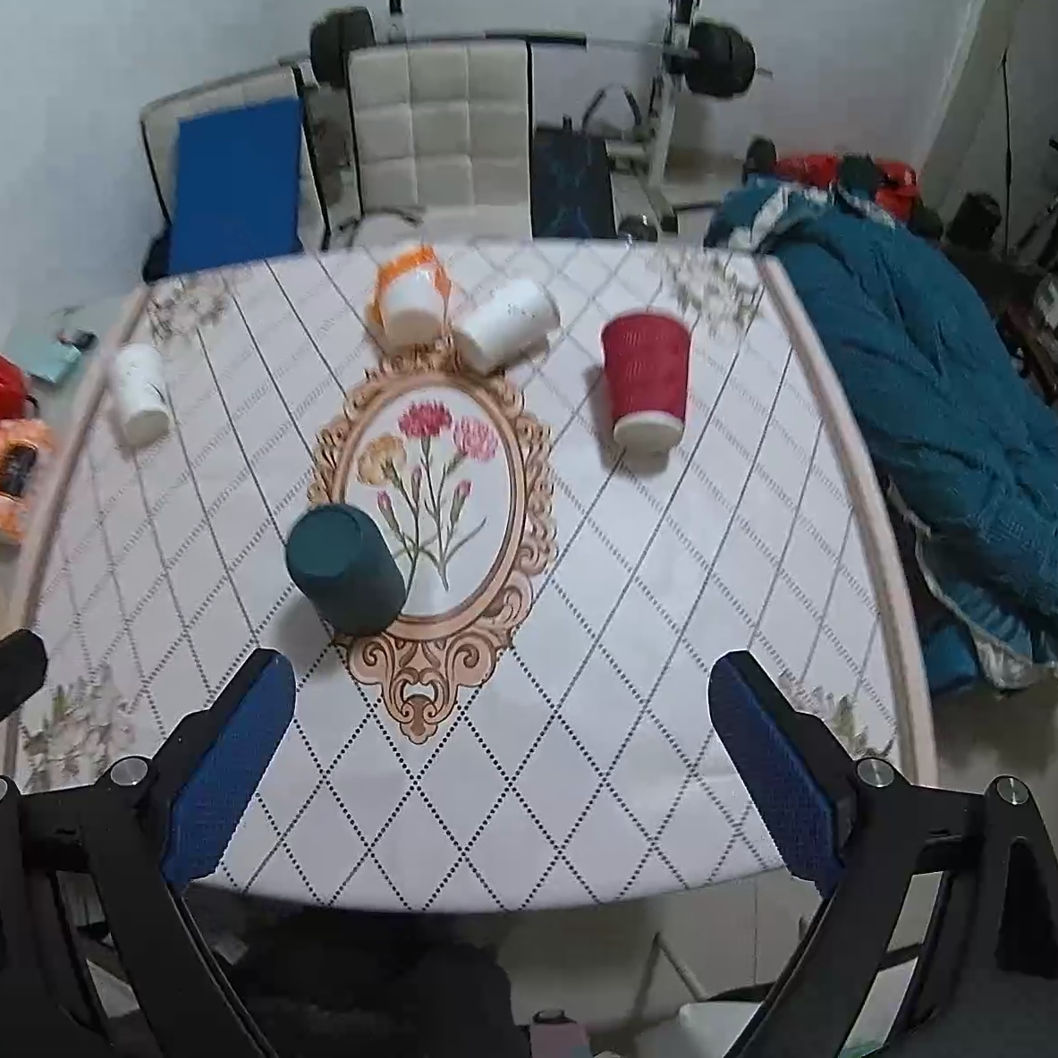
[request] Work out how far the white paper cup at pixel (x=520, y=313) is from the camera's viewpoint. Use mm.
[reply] 490 millimetres
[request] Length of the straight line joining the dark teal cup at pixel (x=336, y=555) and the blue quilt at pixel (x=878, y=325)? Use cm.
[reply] 139.7 centimetres
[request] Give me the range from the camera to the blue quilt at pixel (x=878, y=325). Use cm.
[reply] 109.8 centimetres
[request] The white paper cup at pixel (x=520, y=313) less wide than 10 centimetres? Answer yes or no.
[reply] Yes
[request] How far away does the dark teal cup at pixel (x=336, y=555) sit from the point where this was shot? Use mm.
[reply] 326 millimetres
